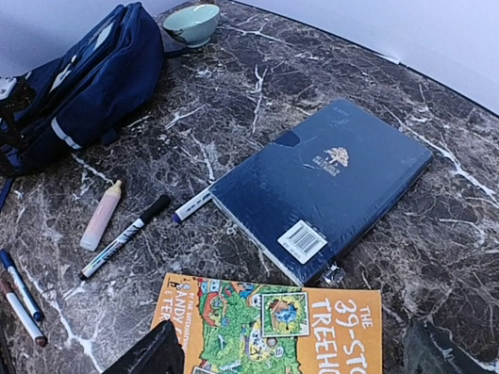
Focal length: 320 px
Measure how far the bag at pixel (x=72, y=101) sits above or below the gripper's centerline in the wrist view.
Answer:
Up 1.1 inches.
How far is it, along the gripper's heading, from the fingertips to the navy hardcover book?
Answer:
9.0 inches.
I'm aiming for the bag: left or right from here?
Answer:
Left.
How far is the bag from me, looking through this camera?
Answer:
14.5 inches.
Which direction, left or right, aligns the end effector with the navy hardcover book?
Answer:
Right.
